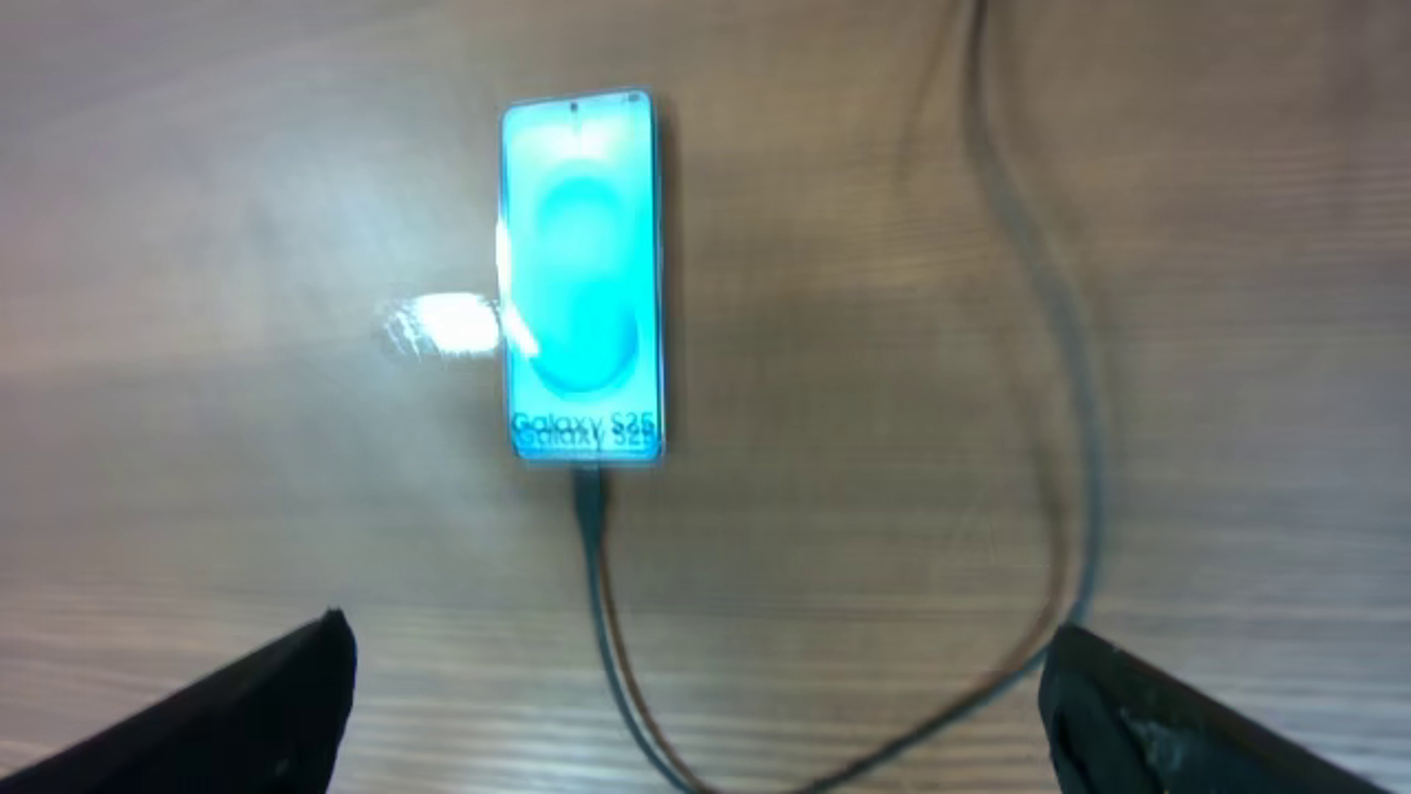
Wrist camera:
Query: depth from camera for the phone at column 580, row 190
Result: 30.6 centimetres
